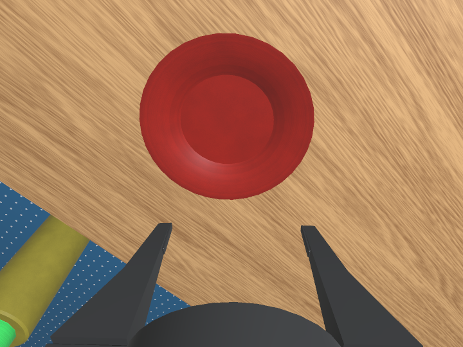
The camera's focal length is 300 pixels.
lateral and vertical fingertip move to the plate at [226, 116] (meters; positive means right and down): -0.010, -0.020
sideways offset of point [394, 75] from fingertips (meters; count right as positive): 0.133
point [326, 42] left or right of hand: right
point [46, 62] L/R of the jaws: left
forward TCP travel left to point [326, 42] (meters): 0.135
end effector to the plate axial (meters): 0.132
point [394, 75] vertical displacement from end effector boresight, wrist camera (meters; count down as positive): -0.056
